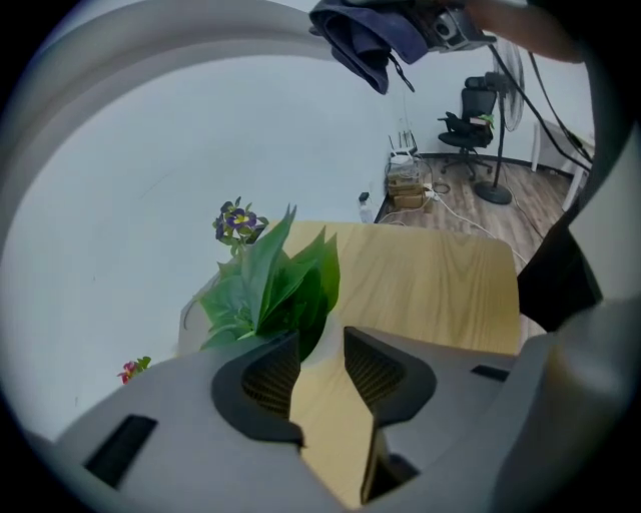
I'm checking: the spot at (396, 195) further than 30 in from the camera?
yes

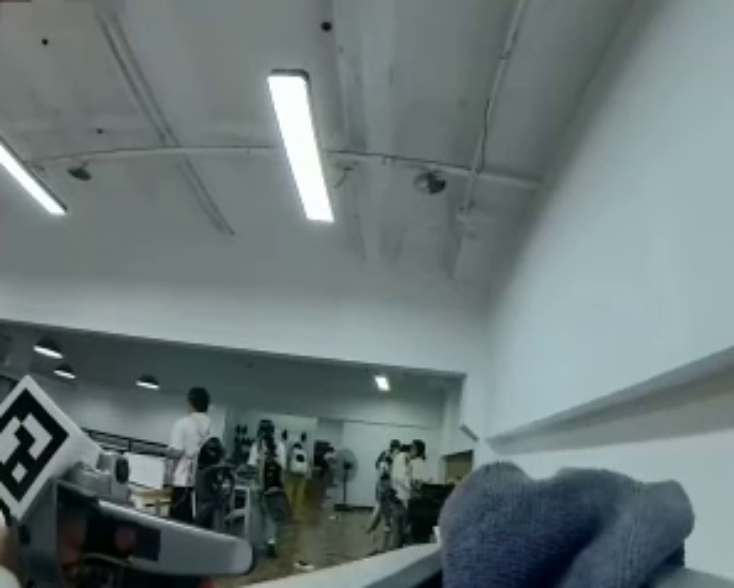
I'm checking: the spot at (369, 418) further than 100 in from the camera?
yes

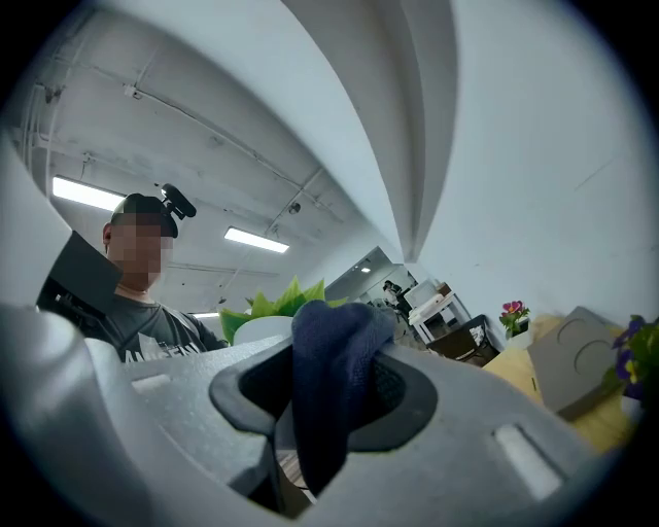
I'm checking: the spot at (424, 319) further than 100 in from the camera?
no

